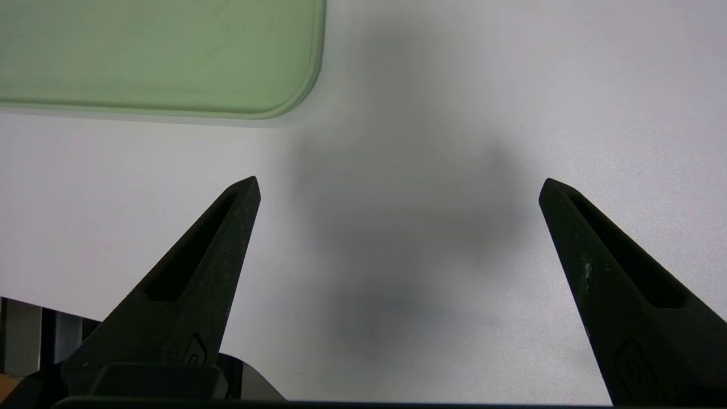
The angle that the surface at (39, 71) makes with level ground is 0 deg.
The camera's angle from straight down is 17 deg.
